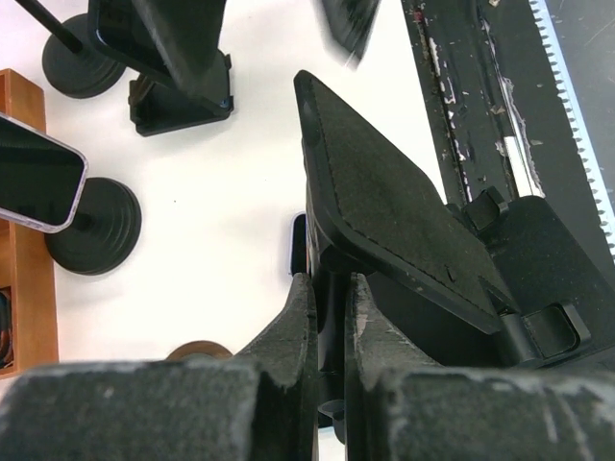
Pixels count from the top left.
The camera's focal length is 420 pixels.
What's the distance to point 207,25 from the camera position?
19.2 cm.
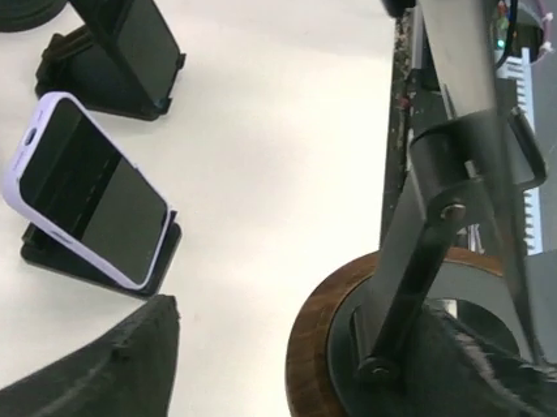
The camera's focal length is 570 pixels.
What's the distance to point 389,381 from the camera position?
15.4 cm.
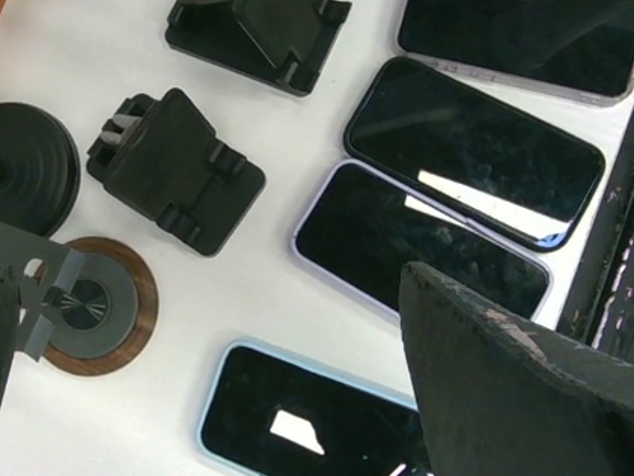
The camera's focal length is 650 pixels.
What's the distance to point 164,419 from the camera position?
42.1 cm.
